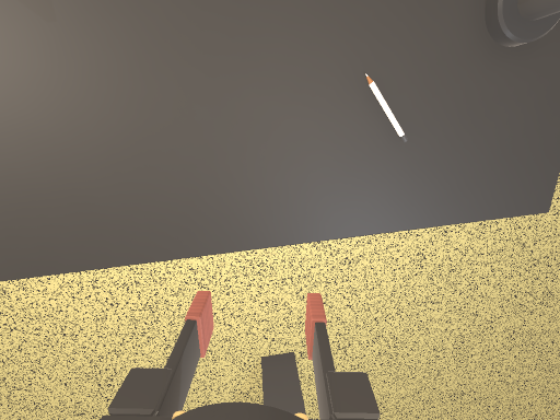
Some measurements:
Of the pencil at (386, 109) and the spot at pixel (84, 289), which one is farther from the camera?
The spot at pixel (84, 289)
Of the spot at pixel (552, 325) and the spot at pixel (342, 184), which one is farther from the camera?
The spot at pixel (552, 325)
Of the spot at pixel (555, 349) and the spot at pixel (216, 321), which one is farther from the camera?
The spot at pixel (555, 349)
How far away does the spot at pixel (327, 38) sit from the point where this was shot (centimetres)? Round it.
30 cm
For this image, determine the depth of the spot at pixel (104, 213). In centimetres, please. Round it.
34 cm
